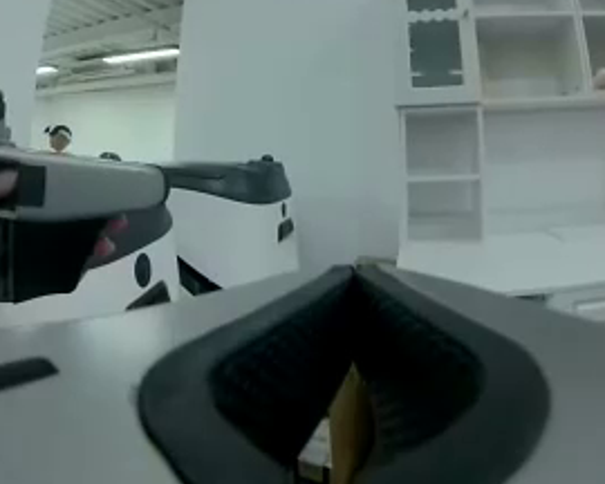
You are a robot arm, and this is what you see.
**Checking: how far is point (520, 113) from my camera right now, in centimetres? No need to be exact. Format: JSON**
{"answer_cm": 112}

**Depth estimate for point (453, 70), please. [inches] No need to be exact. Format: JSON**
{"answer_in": 38}

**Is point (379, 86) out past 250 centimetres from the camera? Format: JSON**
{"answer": false}

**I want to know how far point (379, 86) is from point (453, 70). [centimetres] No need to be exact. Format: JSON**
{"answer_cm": 40}

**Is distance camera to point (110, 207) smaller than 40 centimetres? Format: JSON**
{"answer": true}

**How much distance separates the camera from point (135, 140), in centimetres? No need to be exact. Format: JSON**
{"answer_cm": 456}

